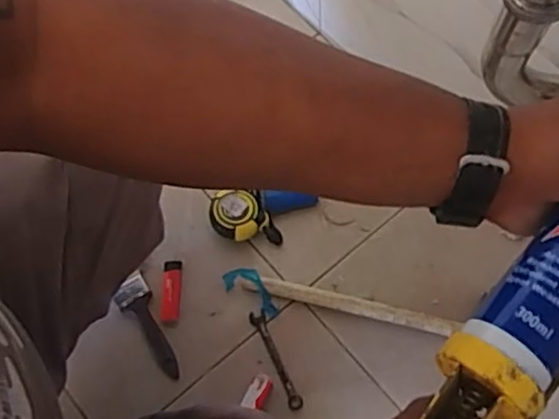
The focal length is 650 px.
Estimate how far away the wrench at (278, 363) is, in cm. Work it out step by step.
Opposite edges: (253, 312), (298, 412)
Actual span across the line of sight ~ 13.9 cm
Span in the image = sqrt((298 - 253)**2 + (412 - 312)**2) = 110 px
Distance from the camera = focal length * actual span / span in the image = 650 * 13.9 / 110 = 82.1 cm
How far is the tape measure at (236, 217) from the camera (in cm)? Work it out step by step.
Opposite edges: (209, 218), (270, 218)
Actual span across the line of sight ~ 8.3 cm
Span in the image = 270 - 209 = 61 px
Distance from the camera = focal length * actual span / span in the image = 650 * 8.3 / 61 = 88.4 cm
